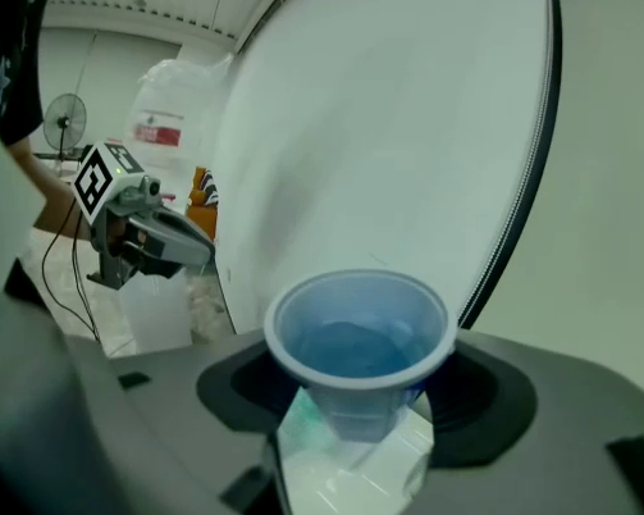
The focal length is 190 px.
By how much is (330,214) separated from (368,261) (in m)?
0.130

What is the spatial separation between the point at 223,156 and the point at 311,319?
187.1cm

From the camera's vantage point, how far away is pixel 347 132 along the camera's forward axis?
0.327 metres

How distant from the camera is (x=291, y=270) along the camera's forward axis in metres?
0.517

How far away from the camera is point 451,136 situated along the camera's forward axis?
178mm

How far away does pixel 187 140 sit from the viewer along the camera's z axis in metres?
0.543

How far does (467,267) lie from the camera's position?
183mm

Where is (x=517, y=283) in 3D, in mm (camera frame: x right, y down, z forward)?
(261, 47, 183)

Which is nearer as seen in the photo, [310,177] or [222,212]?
[310,177]

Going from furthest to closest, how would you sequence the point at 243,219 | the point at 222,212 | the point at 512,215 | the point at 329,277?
the point at 222,212 → the point at 243,219 → the point at 512,215 → the point at 329,277

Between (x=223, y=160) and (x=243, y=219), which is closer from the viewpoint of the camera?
(x=243, y=219)

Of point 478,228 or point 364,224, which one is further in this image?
point 364,224

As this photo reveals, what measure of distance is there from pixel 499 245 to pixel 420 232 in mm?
100

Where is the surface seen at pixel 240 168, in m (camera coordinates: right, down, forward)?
(-0.472, -0.479, 0.990)

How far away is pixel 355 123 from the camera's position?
30.9 centimetres

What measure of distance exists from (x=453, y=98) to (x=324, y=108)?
31.8cm

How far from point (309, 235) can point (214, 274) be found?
134.8cm

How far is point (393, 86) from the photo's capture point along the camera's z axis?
23.2 cm

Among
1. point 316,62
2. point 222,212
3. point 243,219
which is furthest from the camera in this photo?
point 222,212

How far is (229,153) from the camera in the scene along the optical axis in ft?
4.233

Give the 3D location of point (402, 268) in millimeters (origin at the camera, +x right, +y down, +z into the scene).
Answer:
(112, 17, 255)

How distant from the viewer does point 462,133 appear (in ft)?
0.542

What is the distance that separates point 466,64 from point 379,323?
1.094 ft
